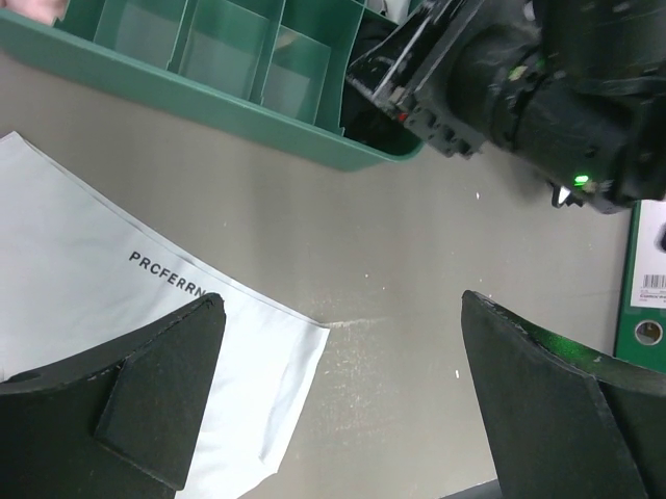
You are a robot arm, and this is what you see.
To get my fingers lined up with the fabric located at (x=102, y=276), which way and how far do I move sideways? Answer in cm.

left 17.4cm

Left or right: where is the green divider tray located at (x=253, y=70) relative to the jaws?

left

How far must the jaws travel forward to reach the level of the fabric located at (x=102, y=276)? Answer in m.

0.092m

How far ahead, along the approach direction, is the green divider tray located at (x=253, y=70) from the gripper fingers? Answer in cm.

25.6cm

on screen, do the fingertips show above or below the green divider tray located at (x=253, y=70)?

below

